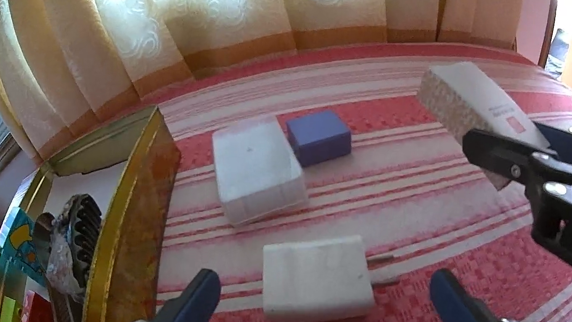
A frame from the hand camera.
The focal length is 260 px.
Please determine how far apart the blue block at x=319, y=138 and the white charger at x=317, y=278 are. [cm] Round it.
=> Approximately 10 centimetres.
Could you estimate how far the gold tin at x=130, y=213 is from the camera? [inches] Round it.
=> Approximately 5 inches.
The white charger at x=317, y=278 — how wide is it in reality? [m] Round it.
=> Approximately 0.05 metres.
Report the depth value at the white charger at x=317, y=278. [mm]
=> Approximately 105 millimetres.
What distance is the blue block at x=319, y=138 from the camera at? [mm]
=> Approximately 170 millimetres.
